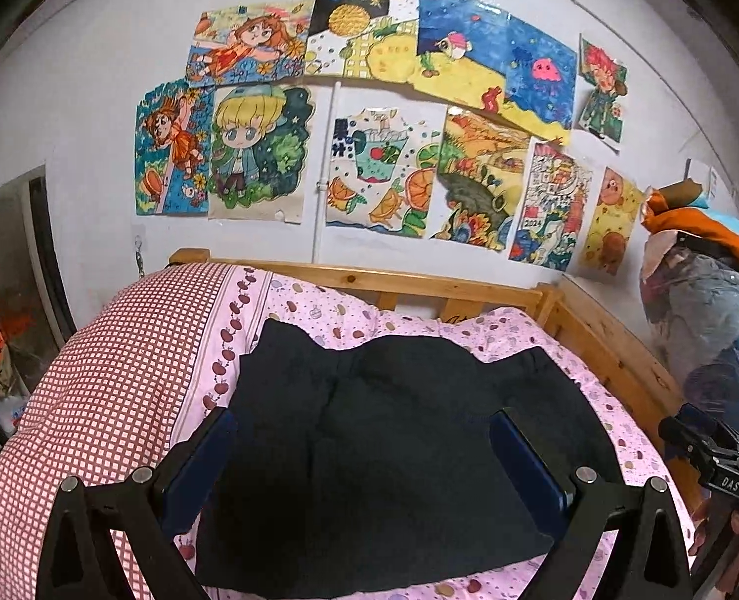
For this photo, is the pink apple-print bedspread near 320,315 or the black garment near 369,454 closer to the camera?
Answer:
The black garment.
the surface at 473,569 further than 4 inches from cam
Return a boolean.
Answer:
True
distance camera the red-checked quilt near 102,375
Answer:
About 9.8 inches.
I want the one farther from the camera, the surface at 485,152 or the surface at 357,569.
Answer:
The surface at 485,152.
